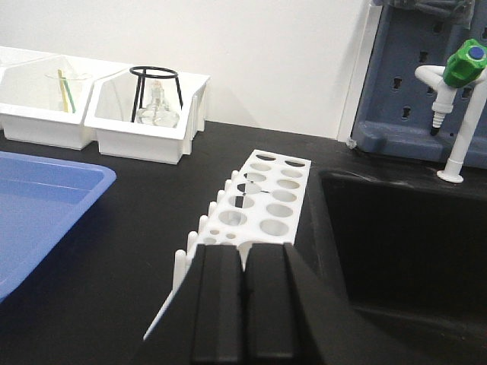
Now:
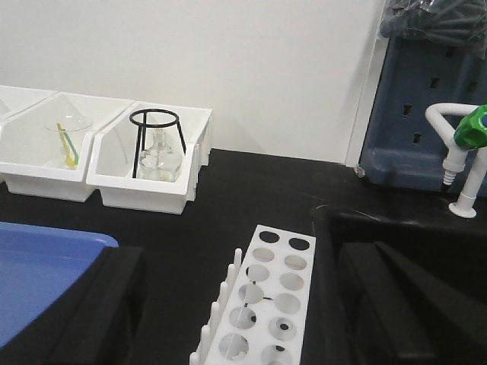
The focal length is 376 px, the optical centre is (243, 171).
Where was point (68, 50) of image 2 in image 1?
[71, 16]
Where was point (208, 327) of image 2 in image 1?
[206, 216]
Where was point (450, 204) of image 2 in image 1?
[438, 172]
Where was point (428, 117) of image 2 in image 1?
[418, 73]
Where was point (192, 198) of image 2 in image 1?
[188, 152]
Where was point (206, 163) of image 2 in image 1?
[202, 129]
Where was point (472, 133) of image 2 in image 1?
[459, 65]
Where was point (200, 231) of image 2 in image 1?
[195, 177]
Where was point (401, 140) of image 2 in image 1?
[391, 114]
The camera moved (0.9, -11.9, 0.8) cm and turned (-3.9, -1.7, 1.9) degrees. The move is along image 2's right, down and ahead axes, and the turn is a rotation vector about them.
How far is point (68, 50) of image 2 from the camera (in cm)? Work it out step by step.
Match in image 1: (71, 16)
Lens distortion: small
Corrected for the turn = (71, 16) rotated by (3.9, 1.7, -1.9) degrees = (74, -7)
Disparity in y = -7 - 50 = -57 px
Pixels from centre = -7 - 171 = -178 px
Depth = (focal length * move down - pixels from centre * move ahead) / disparity = (376 * (-11.9) - (-178) * 0.8) / (-57) = (-4474.4 - (-142.4)) / (-57) = -4332 / (-57) = 76.0 cm
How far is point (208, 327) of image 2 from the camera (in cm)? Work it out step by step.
Match in image 1: (206, 216)
Lens distortion: small
Corrected for the turn = (206, 216) rotated by (3.9, 1.7, -1.9) degrees = (218, 191)
Disparity in y = 191 - 327 = -136 px
Pixels from centre = 191 - 171 = 20 px
Depth = (focal length * move down - pixels from centre * move ahead) / disparity = (376 * (-11.9) - 20 * 0.8) / (-136) = (-4474.4 - 16) / (-136) = -4490.4 / (-136) = 33.0 cm
